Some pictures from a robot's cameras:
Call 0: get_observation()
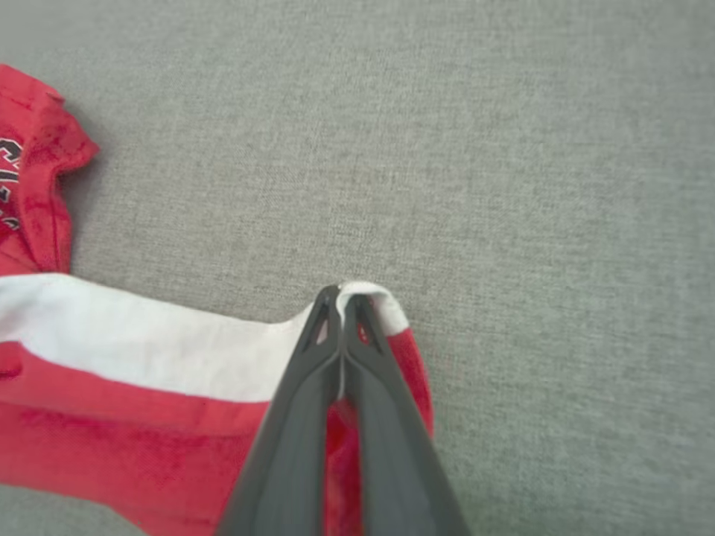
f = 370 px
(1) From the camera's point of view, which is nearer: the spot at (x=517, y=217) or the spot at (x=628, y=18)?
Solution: the spot at (x=517, y=217)
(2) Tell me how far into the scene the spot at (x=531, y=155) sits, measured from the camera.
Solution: 13.0 centimetres
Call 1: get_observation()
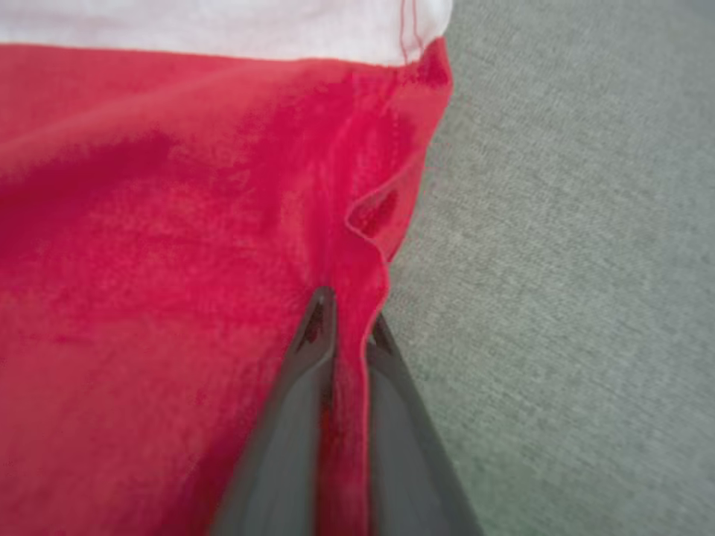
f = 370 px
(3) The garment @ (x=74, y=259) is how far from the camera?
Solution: 8.4 centimetres
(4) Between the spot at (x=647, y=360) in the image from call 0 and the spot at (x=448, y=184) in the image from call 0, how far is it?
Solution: 7.7 centimetres
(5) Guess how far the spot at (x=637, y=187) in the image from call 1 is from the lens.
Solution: 11.6 centimetres
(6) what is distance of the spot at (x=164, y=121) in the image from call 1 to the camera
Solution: 9.2 centimetres
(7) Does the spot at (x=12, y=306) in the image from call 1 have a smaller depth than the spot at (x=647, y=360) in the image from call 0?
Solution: yes
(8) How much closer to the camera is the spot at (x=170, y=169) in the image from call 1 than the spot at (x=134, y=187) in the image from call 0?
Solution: 6.9 centimetres
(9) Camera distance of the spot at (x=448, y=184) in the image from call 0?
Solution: 13.1 centimetres
